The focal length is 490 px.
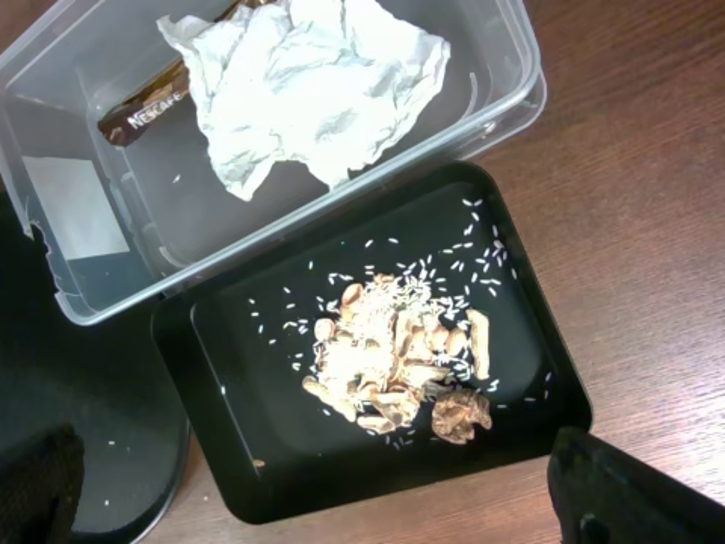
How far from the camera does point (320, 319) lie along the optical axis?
1.216 ft

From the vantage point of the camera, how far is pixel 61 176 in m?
0.339

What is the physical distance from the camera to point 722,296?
0.310 meters

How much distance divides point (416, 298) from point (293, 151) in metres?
0.131

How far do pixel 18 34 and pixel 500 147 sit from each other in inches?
17.35

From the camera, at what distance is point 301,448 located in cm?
39.1

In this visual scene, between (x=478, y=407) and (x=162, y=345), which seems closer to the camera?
(x=478, y=407)

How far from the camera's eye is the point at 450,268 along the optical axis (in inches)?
13.54

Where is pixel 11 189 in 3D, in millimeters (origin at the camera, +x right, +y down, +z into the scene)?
(-235, -55, 304)

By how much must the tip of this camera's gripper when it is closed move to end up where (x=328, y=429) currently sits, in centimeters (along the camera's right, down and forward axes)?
(-1.7, 8.9, 28.8)

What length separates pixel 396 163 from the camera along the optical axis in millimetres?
252

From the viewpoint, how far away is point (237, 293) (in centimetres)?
38.8

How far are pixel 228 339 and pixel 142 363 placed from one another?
93mm

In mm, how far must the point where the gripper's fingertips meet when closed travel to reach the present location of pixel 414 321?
259

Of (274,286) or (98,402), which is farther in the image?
(98,402)

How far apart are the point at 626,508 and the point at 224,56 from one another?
1.098 feet

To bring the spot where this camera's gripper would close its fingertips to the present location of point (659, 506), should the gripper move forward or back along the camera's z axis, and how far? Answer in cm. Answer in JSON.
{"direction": "back", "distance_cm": 2.4}

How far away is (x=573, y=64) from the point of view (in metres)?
0.314

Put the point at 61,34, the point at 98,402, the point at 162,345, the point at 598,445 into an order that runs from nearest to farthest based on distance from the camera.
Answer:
the point at 598,445, the point at 61,34, the point at 162,345, the point at 98,402

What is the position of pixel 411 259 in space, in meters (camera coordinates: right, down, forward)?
(0.033, -0.009, 0.350)

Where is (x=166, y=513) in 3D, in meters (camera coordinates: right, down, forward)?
(-0.180, 0.223, 0.435)

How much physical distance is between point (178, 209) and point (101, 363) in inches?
6.67

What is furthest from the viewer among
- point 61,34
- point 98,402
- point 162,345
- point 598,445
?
point 98,402

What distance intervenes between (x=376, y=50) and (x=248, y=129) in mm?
101

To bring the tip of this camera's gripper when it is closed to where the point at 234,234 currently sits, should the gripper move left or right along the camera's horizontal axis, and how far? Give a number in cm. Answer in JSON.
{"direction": "left", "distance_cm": 9.1}

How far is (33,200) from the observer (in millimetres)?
311
